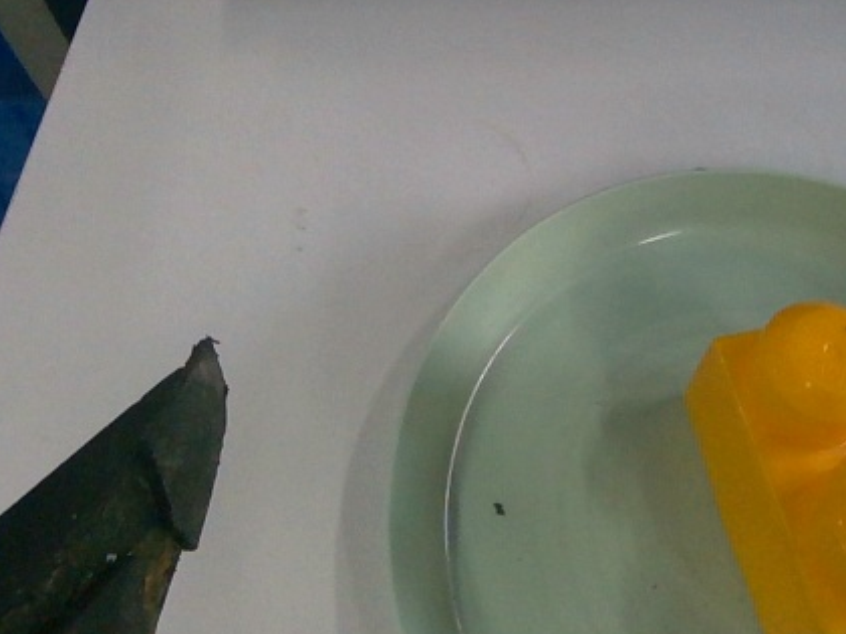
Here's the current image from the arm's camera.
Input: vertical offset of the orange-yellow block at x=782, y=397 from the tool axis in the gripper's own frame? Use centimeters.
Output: You'd move 4.1 cm down.
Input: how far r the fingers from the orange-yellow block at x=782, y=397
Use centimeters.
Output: The orange-yellow block at x=782, y=397 is 7.9 cm away.
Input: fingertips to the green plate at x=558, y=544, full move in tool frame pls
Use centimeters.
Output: You'd move 0.9 cm right, 9.6 cm down and 5.4 cm forward.
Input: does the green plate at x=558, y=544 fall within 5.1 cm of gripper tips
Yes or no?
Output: no
